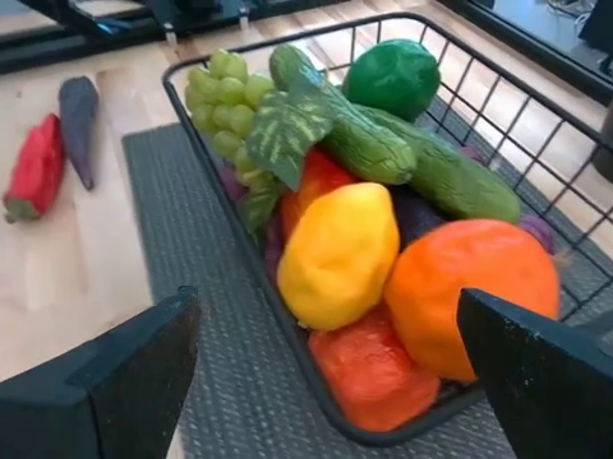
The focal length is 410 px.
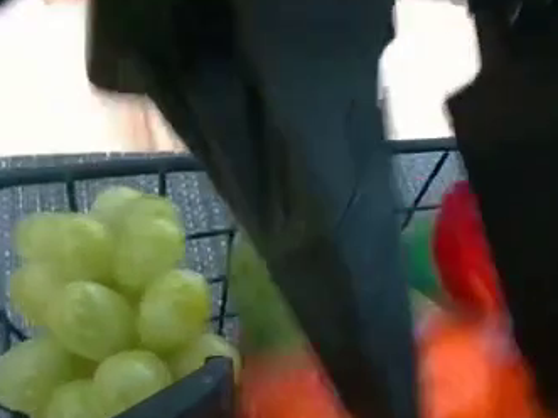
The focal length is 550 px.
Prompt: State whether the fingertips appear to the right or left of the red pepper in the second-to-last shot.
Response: right

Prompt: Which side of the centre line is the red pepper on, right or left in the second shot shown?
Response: right

